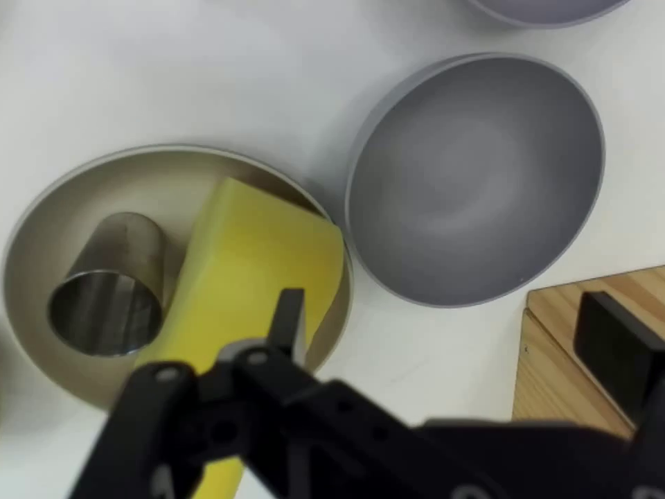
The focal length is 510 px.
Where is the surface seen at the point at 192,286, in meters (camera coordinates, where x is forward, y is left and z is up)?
(0.247, 0.067, -0.018)

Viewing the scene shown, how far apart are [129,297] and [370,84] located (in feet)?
0.67

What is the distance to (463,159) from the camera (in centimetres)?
37.6

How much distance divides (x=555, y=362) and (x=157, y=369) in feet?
1.26

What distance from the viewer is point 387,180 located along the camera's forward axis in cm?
37.2

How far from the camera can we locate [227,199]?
266 mm

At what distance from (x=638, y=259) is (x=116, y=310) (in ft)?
1.42

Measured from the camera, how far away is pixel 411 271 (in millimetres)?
370

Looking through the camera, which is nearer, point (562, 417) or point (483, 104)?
point (483, 104)

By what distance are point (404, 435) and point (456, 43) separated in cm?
31.1

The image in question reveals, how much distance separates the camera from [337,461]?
0.09 metres

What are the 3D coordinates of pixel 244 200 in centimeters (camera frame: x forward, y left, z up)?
(27.2, 4.7, 2.6)

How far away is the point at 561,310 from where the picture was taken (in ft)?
1.38

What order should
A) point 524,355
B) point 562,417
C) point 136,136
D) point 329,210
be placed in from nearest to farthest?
1. point 136,136
2. point 329,210
3. point 562,417
4. point 524,355

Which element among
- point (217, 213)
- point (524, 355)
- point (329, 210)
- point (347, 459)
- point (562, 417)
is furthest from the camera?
point (524, 355)

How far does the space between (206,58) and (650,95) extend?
323 millimetres

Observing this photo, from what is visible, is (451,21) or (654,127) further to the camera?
(654,127)

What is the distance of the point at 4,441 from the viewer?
434 mm

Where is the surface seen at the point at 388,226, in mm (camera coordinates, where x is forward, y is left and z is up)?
(377, -42, 17)

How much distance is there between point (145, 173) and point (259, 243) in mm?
123

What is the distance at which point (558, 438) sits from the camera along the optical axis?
91mm

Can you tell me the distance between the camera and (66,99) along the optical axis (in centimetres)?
31.5

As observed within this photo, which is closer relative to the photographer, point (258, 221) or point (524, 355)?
point (258, 221)
